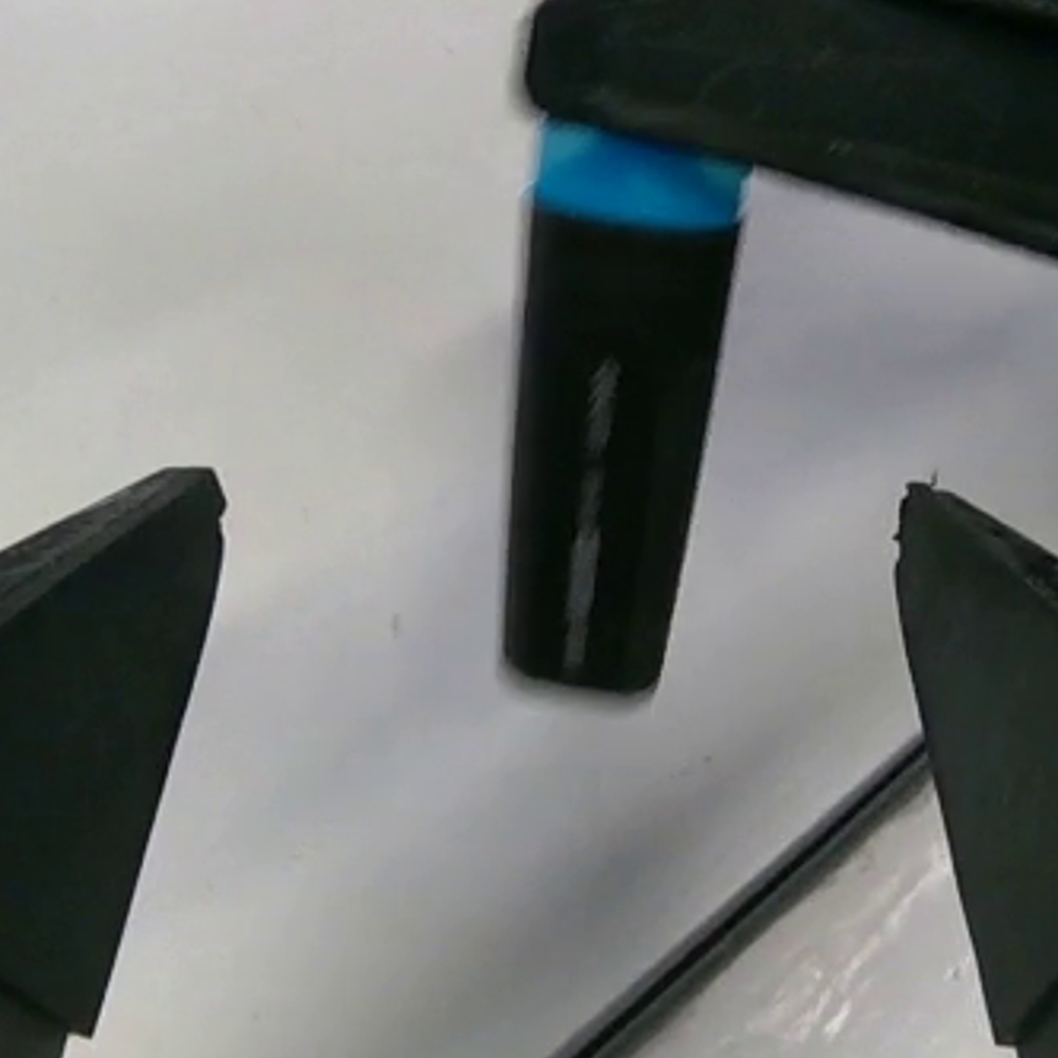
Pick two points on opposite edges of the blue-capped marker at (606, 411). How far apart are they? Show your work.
True size ≈ 2.4 cm
Opposite edges: (520, 397), (705, 428)
Size in the image = √((705 - 520)² + (428 - 397)²) = 188 px
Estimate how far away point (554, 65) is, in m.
0.139
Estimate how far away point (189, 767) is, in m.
0.287
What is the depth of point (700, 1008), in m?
0.318
